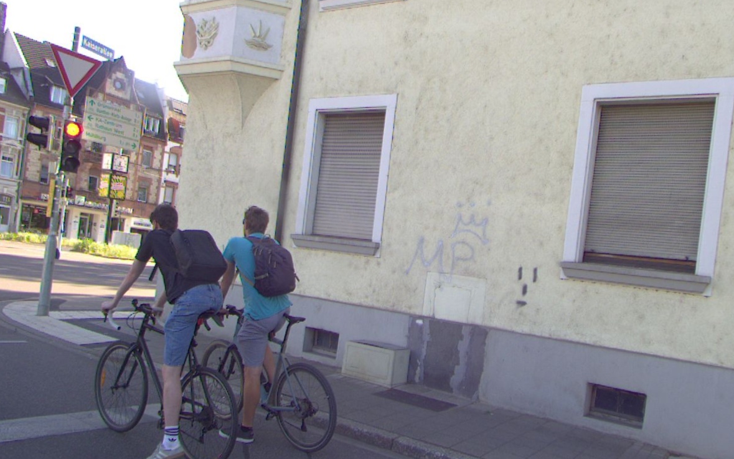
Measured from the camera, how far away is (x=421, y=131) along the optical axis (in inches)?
314

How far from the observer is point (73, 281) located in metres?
18.2

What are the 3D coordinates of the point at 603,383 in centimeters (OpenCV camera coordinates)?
(250, 156, 620)

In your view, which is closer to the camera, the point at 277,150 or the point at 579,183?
the point at 579,183

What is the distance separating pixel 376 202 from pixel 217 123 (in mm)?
3455

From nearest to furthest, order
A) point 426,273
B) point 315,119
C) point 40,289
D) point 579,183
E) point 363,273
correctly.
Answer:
point 579,183, point 426,273, point 363,273, point 315,119, point 40,289

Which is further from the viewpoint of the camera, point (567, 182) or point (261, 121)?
point (261, 121)

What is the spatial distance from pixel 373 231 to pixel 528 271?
2.36 metres

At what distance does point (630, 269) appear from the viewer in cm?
613

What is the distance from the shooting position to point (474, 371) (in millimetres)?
7078

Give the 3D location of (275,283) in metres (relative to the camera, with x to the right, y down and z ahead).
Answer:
(-0.72, 0.42, 4.97)

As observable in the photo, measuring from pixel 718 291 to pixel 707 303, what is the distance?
0.49 feet

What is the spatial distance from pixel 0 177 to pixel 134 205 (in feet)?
42.0

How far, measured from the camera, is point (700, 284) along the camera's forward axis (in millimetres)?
5741

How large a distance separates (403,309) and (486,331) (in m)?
1.23

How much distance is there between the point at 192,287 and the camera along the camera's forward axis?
4362 millimetres

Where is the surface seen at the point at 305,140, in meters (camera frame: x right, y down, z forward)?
(-0.87, -1.24, 9.15)

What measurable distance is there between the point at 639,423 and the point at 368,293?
4266 mm

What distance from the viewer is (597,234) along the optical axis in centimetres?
665

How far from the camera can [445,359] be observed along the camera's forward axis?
7308 mm

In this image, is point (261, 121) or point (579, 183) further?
point (261, 121)

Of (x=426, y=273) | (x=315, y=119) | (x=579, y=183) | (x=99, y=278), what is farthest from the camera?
(x=99, y=278)

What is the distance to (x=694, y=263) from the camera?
19.9ft
